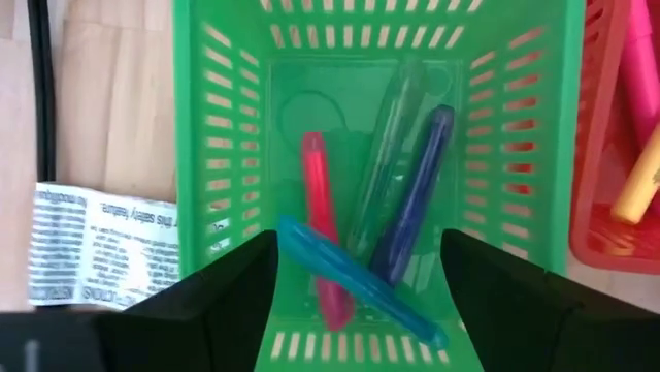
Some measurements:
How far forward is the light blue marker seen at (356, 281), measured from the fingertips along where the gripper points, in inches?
0.7 inches or so.
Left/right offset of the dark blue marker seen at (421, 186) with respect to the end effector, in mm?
Roughly 28 millimetres to the right.
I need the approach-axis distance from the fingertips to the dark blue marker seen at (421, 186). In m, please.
Around 0.038 metres to go.
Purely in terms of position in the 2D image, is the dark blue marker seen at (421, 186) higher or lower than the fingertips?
In the 2D image, the dark blue marker seen at (421, 186) appears higher than the fingertips.
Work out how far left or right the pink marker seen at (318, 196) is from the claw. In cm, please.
1.7 centimetres to the left, roughly.
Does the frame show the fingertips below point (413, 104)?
Yes.
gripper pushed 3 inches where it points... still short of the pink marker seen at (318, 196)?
No
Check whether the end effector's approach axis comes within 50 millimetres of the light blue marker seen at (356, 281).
Yes
